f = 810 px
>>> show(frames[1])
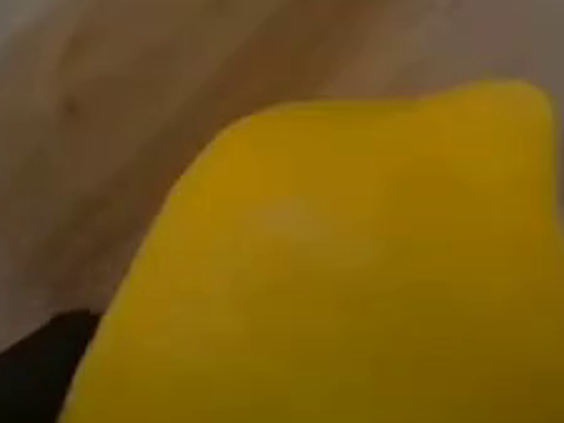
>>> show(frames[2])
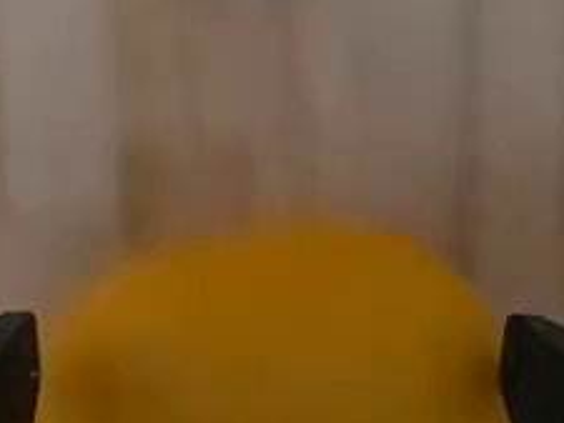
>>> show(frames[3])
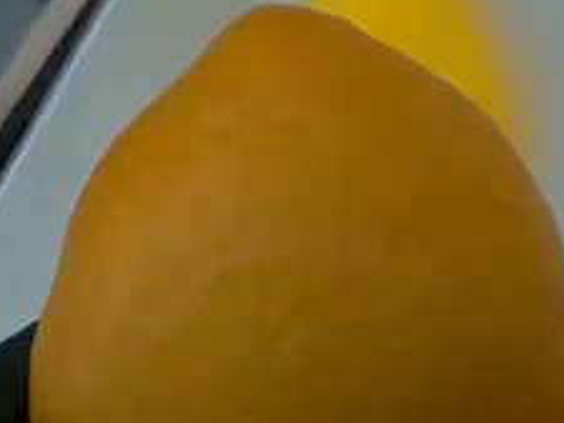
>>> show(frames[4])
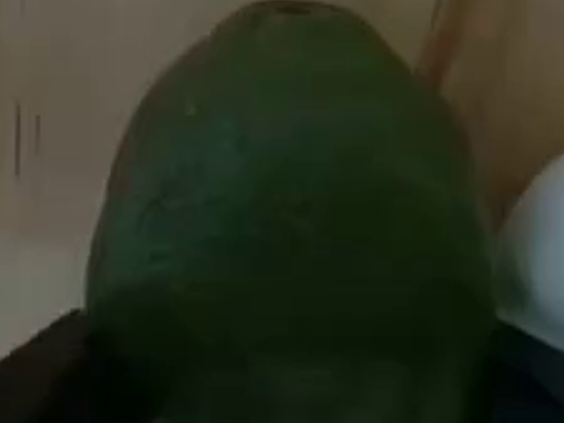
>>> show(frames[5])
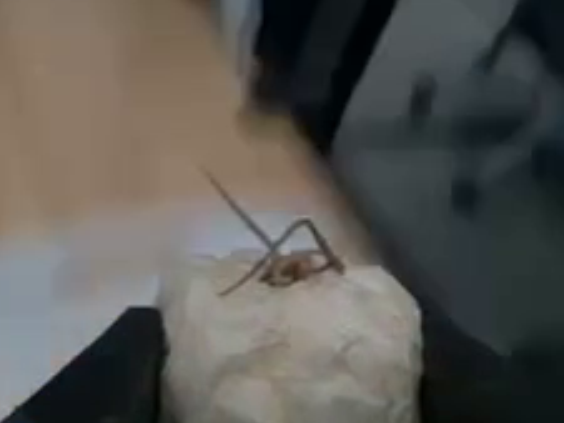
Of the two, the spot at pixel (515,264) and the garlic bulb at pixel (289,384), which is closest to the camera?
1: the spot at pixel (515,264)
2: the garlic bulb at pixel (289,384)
2: the garlic bulb at pixel (289,384)

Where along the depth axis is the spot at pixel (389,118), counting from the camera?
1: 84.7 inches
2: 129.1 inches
1: 84.7 inches

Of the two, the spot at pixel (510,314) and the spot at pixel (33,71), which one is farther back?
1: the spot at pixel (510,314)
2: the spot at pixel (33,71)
1: the spot at pixel (510,314)

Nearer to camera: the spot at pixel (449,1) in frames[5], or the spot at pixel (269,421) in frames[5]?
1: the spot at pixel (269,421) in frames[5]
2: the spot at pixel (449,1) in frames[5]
1: the spot at pixel (269,421) in frames[5]

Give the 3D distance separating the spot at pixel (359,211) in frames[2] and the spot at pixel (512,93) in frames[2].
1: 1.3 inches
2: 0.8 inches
1: 1.3 inches

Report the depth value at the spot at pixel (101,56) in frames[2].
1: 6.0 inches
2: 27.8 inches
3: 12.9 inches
1: 6.0 inches

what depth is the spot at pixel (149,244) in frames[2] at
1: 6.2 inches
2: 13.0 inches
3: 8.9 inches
1: 6.2 inches

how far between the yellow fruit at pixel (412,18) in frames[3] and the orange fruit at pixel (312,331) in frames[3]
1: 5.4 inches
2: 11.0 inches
1: 5.4 inches

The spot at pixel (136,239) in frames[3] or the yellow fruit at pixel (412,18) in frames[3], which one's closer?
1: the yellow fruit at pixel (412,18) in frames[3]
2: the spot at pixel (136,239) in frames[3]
2: the spot at pixel (136,239) in frames[3]

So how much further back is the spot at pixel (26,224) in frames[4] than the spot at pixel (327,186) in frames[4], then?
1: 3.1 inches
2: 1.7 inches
2: 1.7 inches

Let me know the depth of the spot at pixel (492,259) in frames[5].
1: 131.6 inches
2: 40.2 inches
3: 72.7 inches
3: 72.7 inches

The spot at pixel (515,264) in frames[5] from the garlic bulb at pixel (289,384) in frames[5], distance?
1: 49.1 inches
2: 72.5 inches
2: 72.5 inches

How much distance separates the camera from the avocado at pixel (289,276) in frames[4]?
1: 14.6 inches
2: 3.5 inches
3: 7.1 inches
2: 3.5 inches

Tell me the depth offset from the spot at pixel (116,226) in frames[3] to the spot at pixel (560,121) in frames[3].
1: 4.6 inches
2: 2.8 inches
1: 4.6 inches

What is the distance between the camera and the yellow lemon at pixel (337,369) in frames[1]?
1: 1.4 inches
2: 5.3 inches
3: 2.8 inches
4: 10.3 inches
3: 2.8 inches

